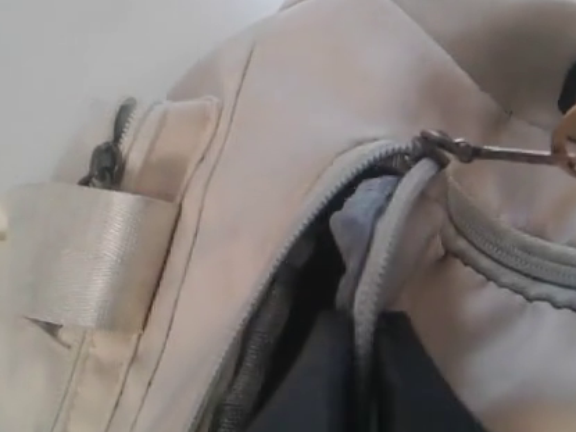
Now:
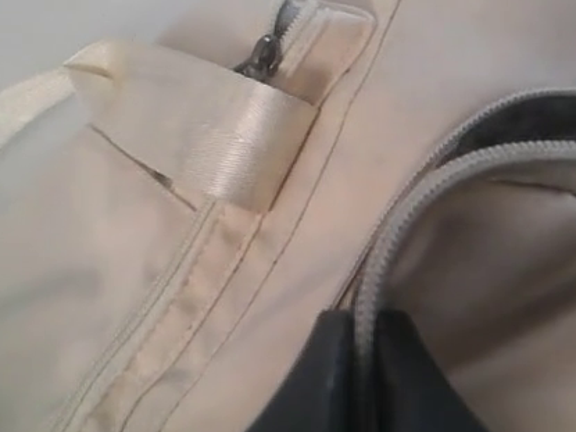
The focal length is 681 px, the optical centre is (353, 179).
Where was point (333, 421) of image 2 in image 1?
on the gripper
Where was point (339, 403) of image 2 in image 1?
on the gripper
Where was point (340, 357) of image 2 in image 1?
on the gripper
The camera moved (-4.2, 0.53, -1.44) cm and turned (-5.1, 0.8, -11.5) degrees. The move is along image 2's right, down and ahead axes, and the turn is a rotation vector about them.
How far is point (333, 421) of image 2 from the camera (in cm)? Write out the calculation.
Match in image 1: it moves with the camera, so can't triangulate
Depth by eye ≈ 8.2 cm
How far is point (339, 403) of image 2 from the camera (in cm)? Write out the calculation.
Match in image 1: it moves with the camera, so can't triangulate
Depth by eye ≈ 8.7 cm
